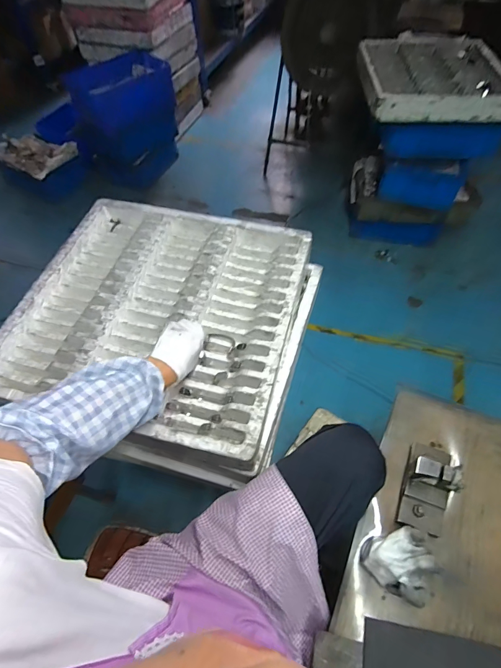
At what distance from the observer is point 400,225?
197.7cm

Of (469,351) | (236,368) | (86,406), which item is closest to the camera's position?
(86,406)

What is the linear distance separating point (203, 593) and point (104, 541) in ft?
1.050

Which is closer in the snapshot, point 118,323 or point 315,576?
point 315,576

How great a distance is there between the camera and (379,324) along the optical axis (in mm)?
1738

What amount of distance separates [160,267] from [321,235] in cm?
141.9

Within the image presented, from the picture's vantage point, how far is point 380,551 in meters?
0.436

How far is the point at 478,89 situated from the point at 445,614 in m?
1.830

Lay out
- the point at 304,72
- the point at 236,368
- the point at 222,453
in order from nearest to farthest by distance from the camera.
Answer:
the point at 222,453, the point at 236,368, the point at 304,72

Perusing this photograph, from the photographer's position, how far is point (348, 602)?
1.497ft

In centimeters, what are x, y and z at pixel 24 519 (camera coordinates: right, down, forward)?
(-16.5, 13.7, 25.0)

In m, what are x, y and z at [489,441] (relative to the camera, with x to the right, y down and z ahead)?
(0.410, 0.185, 0.570)

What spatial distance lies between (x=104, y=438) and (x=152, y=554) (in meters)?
0.202

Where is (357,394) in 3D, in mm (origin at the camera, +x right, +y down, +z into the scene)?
(487, 280, 1556)

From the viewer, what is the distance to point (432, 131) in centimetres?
169.0

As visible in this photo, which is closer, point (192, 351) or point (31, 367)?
point (192, 351)

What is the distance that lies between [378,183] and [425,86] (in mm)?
464

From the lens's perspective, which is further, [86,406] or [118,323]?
[118,323]

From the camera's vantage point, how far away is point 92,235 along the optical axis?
0.908 metres

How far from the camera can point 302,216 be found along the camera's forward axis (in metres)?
2.296

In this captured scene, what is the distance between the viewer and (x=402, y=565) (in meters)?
0.419

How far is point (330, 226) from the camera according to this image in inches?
87.82

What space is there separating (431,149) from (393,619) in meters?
1.917
